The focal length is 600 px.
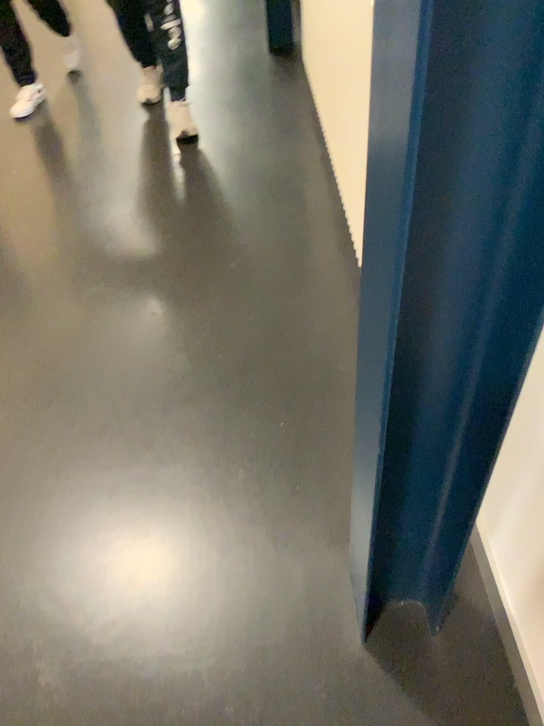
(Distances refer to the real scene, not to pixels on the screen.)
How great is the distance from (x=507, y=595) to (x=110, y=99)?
3124mm

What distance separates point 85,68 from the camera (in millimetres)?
3627

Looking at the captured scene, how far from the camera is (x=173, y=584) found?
52.6 inches

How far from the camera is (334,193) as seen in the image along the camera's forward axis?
2.41 m

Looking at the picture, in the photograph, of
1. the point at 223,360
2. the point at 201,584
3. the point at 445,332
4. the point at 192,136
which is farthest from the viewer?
the point at 192,136

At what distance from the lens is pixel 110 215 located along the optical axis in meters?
2.43

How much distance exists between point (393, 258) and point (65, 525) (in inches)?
46.3

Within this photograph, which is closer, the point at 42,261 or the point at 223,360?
the point at 223,360

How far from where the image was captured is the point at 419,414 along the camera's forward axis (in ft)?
2.61

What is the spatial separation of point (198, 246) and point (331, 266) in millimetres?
507

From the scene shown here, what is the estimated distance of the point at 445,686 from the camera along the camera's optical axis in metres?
1.15

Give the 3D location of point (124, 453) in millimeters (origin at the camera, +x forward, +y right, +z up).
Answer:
(1596, -388, -261)

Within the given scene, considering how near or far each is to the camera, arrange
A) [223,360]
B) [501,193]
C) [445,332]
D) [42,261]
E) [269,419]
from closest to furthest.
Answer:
[501,193] < [445,332] < [269,419] < [223,360] < [42,261]

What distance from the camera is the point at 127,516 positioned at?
1.46m

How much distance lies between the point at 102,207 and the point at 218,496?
1.50 metres

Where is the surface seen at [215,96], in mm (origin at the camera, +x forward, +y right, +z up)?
(3182, -293, 1369)

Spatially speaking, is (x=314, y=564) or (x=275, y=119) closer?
(x=314, y=564)

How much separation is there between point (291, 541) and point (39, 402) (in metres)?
0.86

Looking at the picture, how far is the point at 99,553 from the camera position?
1.40m

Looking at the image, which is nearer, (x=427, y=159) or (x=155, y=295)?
(x=427, y=159)

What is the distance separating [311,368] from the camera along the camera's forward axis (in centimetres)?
176

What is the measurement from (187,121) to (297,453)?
199 cm

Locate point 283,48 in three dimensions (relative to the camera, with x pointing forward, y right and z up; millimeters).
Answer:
(3518, 74, 1796)
